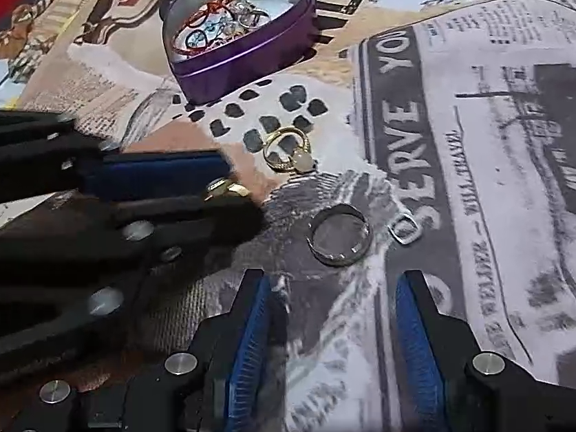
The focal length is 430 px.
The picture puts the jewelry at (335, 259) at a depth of 14 centimeters.
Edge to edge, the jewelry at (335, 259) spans 2 centimeters.
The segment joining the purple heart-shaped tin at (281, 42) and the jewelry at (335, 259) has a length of 15 centimeters.
